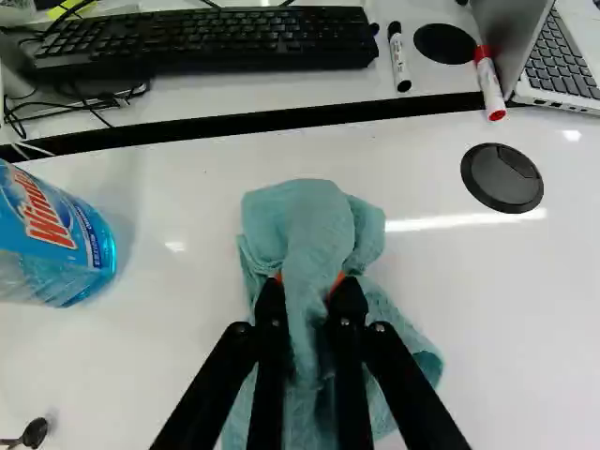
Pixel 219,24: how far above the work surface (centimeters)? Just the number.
3.5
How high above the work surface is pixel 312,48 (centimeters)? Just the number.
3.4
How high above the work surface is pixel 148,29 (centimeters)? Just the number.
3.6
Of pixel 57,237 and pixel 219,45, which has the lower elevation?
pixel 219,45
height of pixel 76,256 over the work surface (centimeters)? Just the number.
4.5
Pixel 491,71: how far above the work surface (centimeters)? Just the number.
2.2
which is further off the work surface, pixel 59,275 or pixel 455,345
pixel 59,275
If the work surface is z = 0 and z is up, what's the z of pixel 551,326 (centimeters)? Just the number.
0.0
